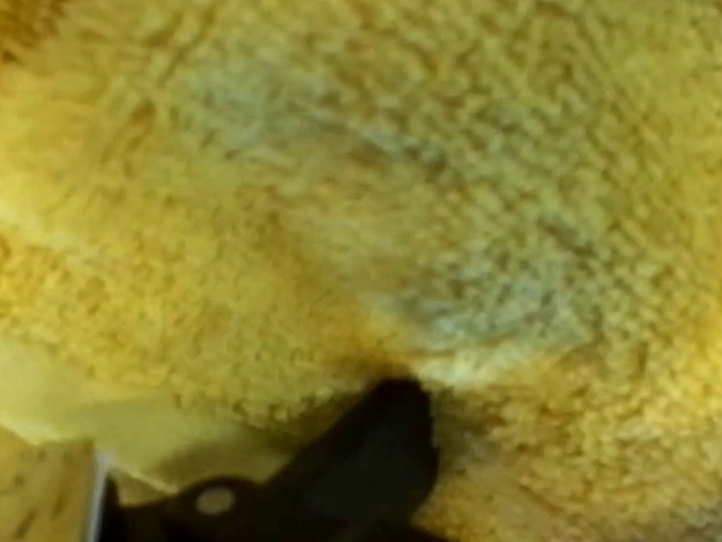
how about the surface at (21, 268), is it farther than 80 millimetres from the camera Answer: yes
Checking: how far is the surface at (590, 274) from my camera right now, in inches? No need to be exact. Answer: Somewhere near 5 inches.
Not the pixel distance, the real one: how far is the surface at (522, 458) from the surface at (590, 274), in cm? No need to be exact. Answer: Straight line: 4 centimetres.
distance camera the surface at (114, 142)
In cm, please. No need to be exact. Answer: Roughly 12 centimetres.
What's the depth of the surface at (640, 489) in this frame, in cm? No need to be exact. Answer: Around 13 centimetres.
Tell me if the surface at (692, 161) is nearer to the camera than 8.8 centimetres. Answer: no
